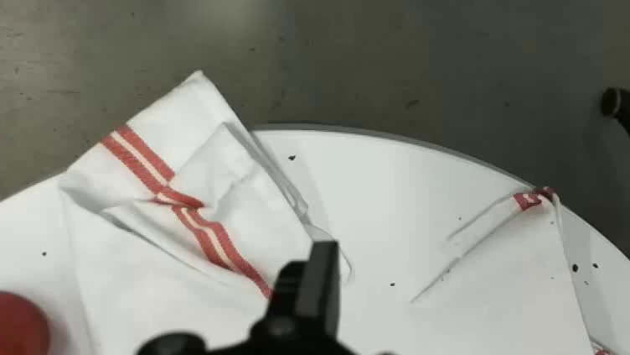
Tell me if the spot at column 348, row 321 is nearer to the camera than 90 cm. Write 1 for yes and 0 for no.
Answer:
1
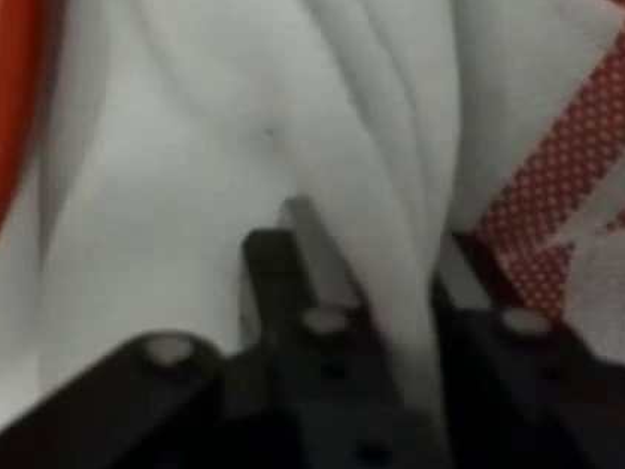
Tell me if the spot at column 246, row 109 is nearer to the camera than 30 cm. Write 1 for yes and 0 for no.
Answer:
1
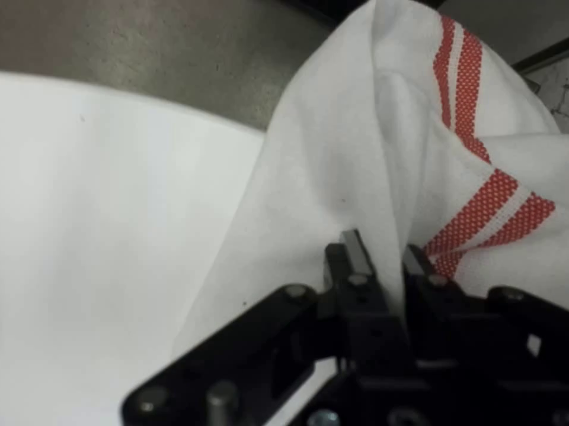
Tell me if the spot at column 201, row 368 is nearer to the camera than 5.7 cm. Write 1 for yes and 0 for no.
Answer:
0
